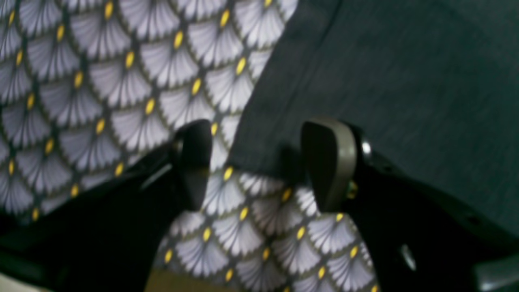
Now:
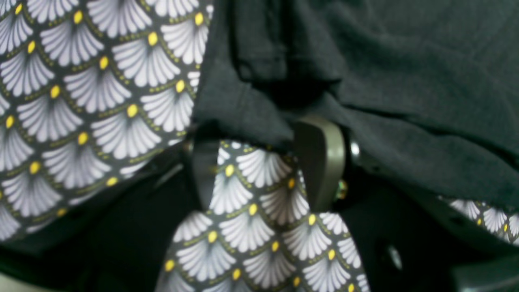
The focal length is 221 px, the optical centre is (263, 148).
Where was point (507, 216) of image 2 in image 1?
out of view
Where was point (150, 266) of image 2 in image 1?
on the gripper
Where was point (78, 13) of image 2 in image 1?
out of view
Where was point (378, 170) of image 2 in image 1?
on the gripper
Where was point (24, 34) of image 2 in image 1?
out of view
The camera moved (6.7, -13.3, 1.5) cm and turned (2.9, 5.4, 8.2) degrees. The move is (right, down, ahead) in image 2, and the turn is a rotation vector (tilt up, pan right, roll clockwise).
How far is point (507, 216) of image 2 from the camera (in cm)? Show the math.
Same point in image 1: out of view, so can't triangulate
Estimated depth: about 17.2 cm
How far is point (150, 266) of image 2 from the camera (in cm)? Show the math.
Same point in image 1: it moves with the camera, so can't triangulate
Estimated depth: about 7.5 cm
